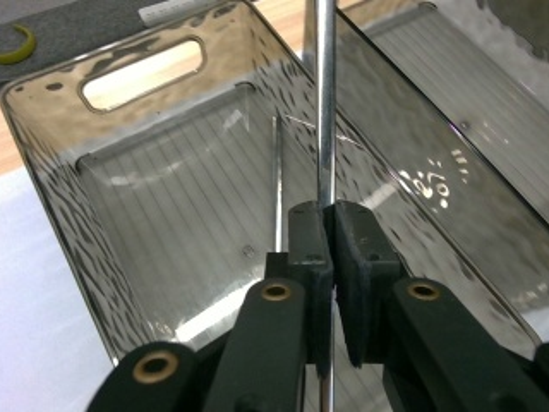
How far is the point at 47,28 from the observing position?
131.0cm

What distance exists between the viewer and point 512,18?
0.938 feet

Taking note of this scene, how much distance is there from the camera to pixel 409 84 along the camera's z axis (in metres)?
0.211

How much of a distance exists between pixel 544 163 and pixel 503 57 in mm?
102

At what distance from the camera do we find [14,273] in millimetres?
244

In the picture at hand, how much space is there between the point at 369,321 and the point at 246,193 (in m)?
0.196

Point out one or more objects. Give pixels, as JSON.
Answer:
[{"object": "metal chopstick", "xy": [326, 103]}]

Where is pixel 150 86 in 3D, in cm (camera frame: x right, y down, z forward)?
(-8.9, -8.6, 27.4)

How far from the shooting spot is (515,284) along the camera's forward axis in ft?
0.692

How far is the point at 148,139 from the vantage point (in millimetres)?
286

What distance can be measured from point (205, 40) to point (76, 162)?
128 millimetres

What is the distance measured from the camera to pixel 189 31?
243mm

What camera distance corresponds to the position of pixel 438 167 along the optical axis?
223mm

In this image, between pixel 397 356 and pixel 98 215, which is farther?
pixel 98 215

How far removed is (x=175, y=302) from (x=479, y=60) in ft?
1.044

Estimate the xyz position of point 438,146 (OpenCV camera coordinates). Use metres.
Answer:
(0.097, -0.035, 0.215)

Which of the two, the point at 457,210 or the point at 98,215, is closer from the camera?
the point at 457,210

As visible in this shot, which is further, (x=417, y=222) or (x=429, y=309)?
(x=417, y=222)
